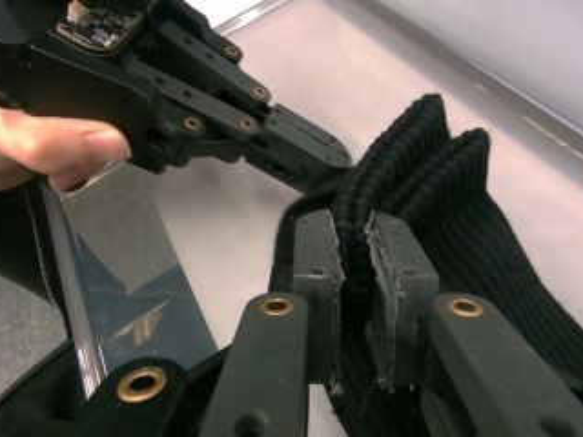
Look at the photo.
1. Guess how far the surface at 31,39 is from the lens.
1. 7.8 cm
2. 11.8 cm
2. 11.8 cm
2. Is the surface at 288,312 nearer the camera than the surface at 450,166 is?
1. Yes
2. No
1. Yes
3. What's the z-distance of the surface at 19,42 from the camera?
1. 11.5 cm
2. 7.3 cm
1. 11.5 cm
